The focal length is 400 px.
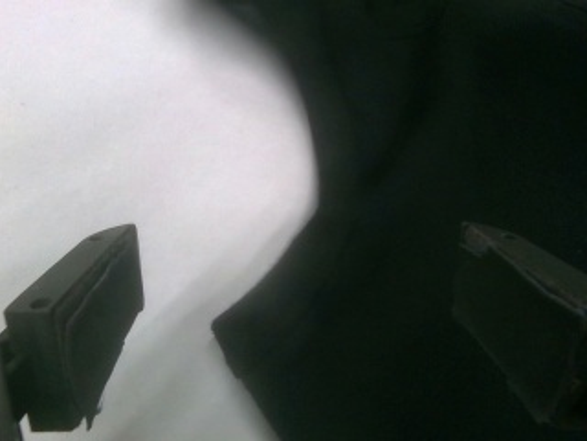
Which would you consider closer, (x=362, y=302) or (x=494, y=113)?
(x=362, y=302)

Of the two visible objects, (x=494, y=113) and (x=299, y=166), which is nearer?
(x=299, y=166)

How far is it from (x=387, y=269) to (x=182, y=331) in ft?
0.250

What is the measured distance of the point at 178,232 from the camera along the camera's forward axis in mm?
142

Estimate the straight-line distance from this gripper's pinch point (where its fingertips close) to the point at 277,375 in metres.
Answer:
0.046

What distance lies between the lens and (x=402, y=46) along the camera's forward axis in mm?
209

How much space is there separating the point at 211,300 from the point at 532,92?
7.77 inches

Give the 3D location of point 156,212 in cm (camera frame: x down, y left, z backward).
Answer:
(-0.3, 5.1, -14.4)

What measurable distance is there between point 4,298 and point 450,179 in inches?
6.93

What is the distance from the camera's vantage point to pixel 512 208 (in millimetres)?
183

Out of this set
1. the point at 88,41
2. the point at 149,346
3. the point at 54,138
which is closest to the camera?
the point at 149,346

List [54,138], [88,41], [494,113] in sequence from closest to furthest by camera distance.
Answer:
1. [54,138]
2. [88,41]
3. [494,113]

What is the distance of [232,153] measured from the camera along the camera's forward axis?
0.533 ft

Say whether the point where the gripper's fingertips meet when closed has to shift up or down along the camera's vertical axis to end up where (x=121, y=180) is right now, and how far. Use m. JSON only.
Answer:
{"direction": "up", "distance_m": 0.022}

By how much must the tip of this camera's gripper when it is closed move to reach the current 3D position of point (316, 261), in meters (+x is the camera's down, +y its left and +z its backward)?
(0.008, -0.009, -0.036)

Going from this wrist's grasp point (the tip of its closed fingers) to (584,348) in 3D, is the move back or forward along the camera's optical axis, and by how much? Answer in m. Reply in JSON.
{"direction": "back", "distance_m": 0.047}

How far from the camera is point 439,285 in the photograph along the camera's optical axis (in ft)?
0.496

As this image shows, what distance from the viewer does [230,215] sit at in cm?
15.0

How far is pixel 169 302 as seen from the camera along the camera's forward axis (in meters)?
0.131

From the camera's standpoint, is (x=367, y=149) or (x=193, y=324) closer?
(x=193, y=324)

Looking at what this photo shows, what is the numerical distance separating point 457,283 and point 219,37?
0.514 ft

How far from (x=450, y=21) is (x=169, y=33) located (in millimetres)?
153

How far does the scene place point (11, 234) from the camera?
0.127m

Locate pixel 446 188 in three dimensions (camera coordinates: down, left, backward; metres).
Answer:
(-0.014, -0.065, -0.177)

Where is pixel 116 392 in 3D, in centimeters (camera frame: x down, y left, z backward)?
(5.2, 5.4, -11.6)

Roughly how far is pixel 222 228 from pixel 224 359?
0.046 meters

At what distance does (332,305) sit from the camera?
14.4 cm
